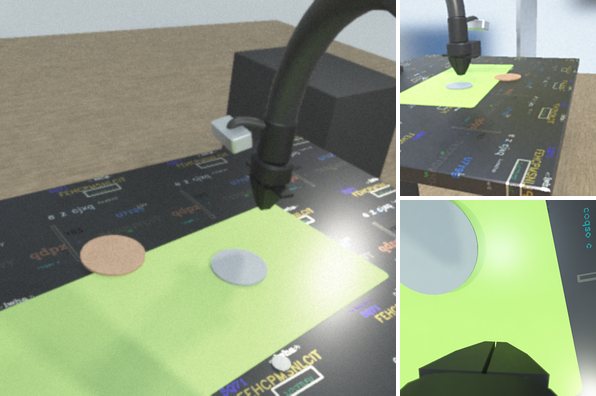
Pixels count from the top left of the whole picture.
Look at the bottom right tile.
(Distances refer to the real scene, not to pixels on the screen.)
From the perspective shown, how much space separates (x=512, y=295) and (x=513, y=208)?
75 millimetres

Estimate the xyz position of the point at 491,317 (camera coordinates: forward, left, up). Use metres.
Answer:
(0.183, 0.006, -0.019)

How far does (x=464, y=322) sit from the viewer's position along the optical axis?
18.7 cm

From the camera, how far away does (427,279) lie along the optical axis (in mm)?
175

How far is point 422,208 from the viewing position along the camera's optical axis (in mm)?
161

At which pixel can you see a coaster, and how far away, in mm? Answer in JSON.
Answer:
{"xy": [428, 245], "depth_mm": 168}

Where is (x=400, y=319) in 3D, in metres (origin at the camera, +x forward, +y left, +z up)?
(0.192, 0.095, -0.021)

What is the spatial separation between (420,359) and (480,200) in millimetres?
165

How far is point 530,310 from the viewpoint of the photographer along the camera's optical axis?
0.178m

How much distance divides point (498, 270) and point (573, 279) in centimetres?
7.0

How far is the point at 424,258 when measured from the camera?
0.561 feet

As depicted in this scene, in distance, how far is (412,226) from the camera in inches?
6.51

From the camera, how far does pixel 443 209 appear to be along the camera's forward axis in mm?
160

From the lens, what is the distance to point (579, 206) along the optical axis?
0.153 metres

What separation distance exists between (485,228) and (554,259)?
0.066 m
